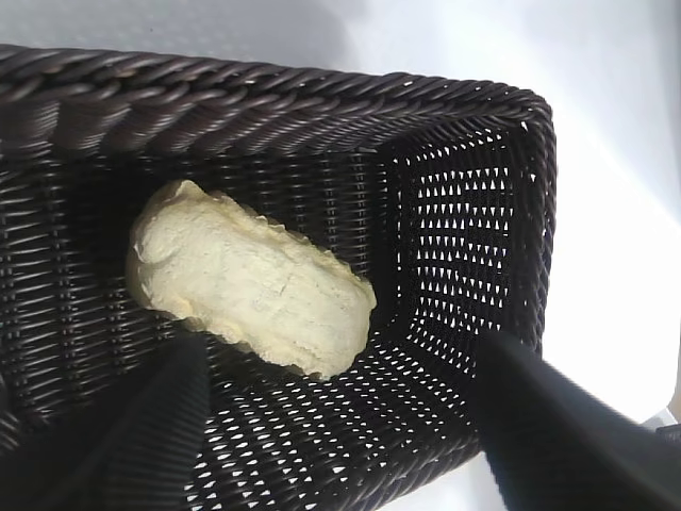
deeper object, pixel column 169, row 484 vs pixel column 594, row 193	pixel column 594, row 193
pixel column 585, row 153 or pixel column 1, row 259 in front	pixel column 1, row 259
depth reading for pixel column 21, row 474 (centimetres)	6.5
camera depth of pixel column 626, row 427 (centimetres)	8.4
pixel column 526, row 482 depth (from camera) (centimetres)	9.7
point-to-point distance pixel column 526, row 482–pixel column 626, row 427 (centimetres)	2.2
